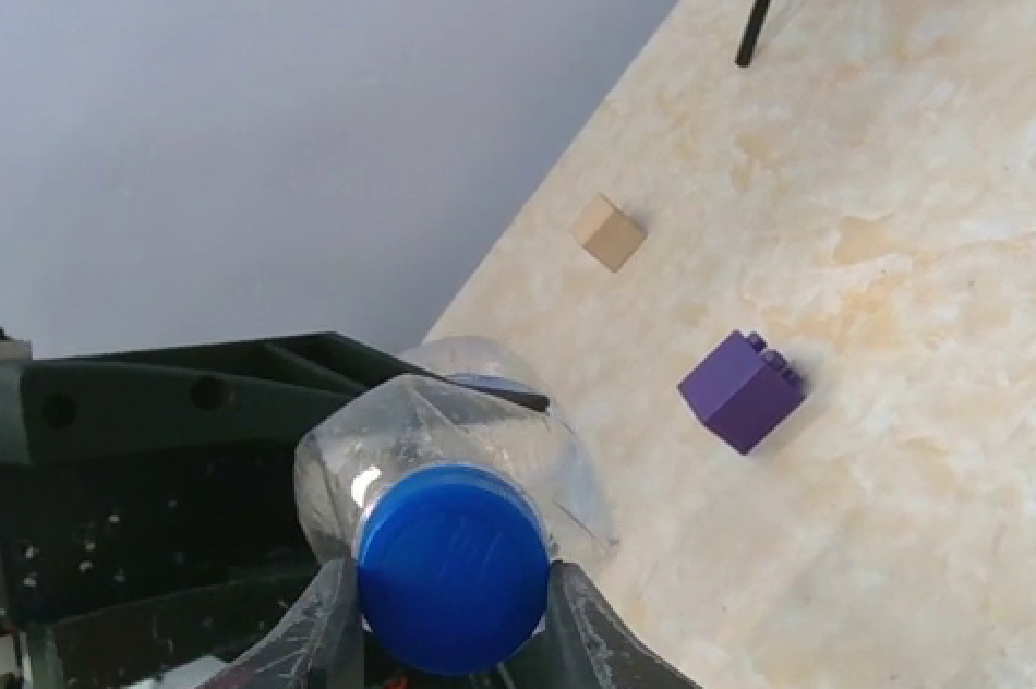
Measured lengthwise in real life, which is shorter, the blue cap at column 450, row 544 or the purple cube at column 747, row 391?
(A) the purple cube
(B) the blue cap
(B)
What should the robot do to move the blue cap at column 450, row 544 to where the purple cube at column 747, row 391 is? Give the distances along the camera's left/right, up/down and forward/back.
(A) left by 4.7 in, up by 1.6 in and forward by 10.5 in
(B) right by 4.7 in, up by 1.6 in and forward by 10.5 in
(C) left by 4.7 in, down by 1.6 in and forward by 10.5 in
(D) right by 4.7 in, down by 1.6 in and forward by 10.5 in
(B)
